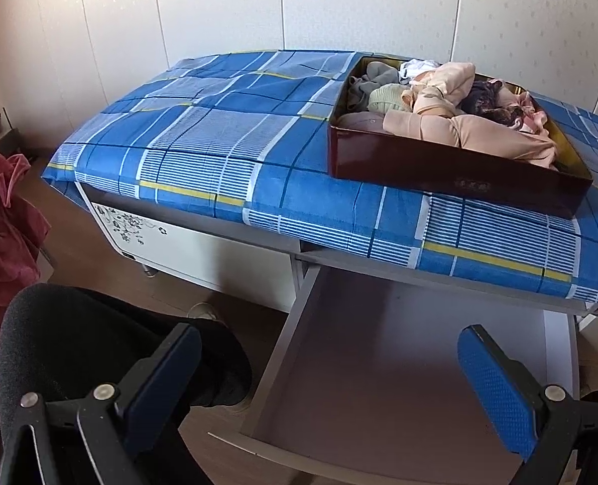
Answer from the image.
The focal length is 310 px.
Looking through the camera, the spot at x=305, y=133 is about 35.5 cm away.
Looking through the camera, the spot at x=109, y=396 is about 6.7 cm away.
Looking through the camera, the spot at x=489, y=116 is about 30.1 cm away.
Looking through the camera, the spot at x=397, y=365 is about 42.2 cm away.
